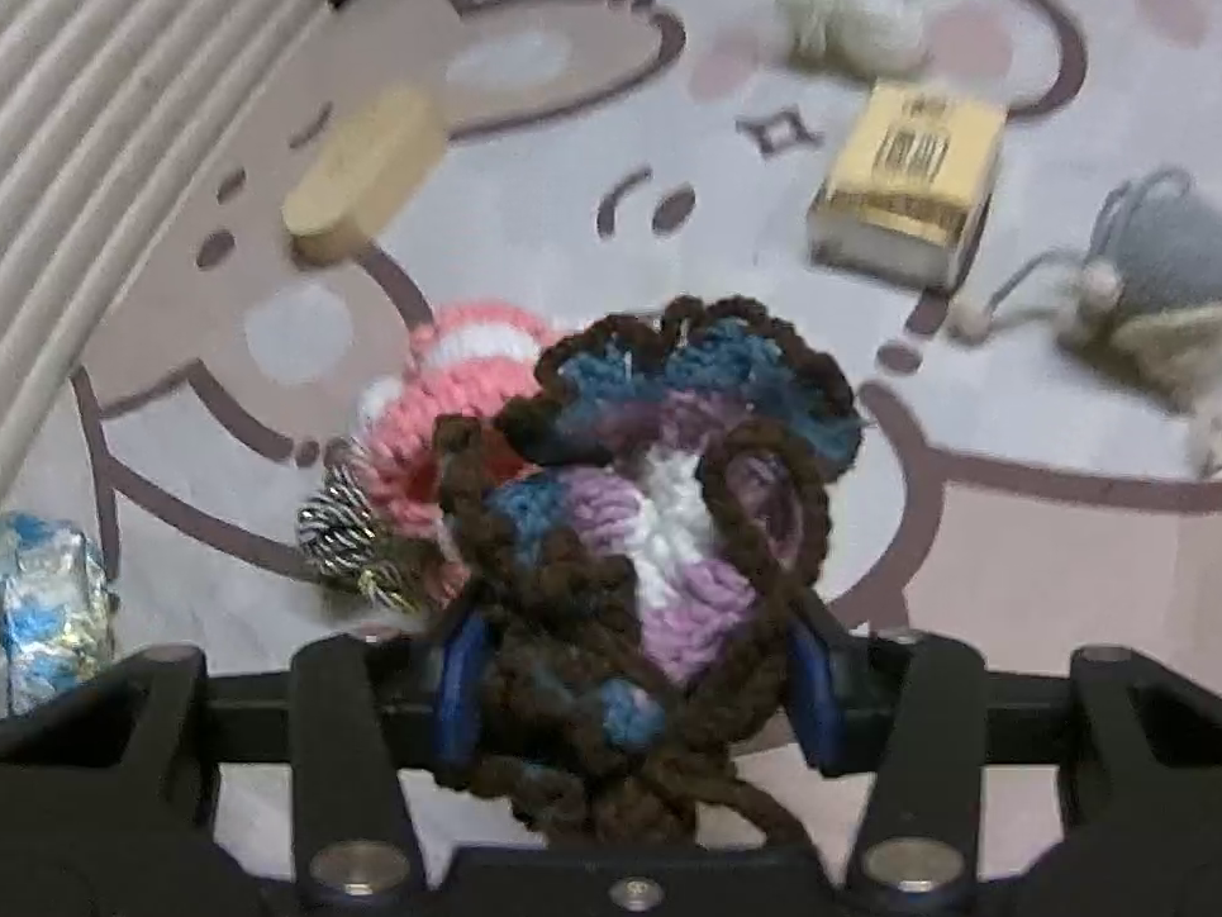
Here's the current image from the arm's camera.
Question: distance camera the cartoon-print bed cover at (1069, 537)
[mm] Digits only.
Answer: 254

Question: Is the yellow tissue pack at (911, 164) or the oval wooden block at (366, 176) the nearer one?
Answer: yellow tissue pack

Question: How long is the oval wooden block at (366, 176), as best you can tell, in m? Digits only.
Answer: 0.097

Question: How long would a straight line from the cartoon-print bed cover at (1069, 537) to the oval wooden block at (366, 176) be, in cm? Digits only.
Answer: 30.9

